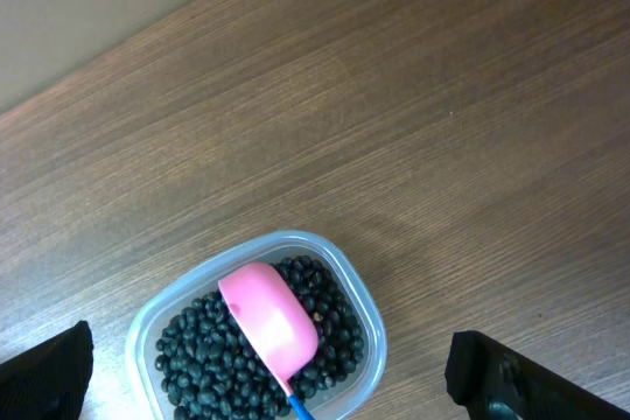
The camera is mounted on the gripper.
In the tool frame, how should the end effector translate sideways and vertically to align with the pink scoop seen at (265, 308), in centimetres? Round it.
left: 1, then down: 6
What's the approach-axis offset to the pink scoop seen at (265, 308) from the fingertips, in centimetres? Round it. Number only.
9
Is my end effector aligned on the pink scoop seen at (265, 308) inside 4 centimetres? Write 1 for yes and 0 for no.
0
